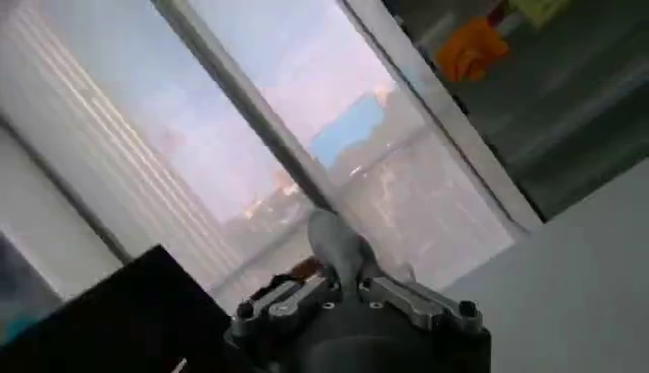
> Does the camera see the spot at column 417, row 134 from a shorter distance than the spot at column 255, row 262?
Yes.
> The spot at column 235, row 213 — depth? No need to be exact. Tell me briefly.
Close to 193 centimetres.
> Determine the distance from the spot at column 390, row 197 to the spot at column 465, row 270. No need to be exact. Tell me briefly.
Estimated: 56 centimetres.
